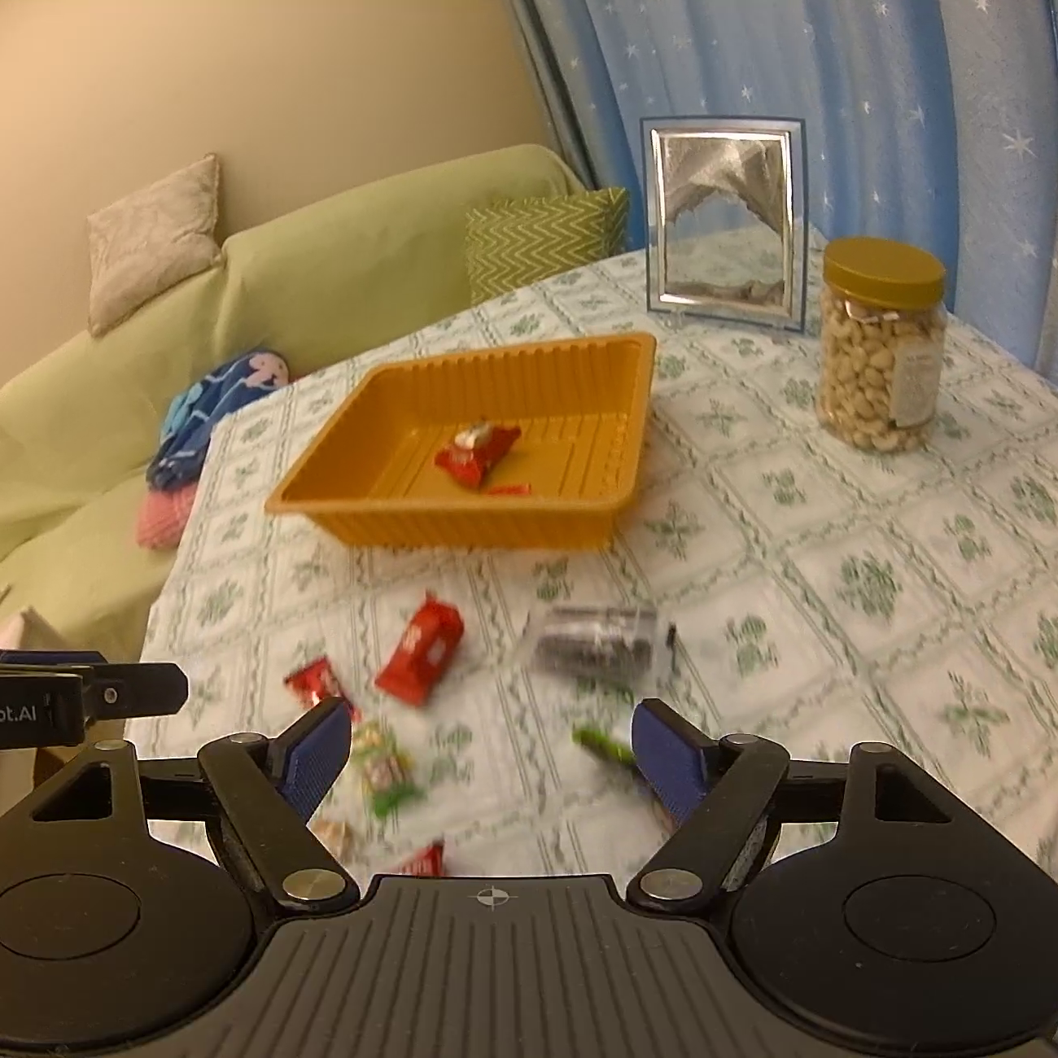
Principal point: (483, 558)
Question: Where is the green-yellow candy located with respect to the camera? Answer as x, y, z in centimetres, with axes x forward, y right, z down.
Answer: 30.3, -5.8, 10.5

Question: With axes x forward, y right, z down, give the vector in centimetres that goes from the camera to the red wrapped snack.
Answer: 47.2, -1.3, -8.8

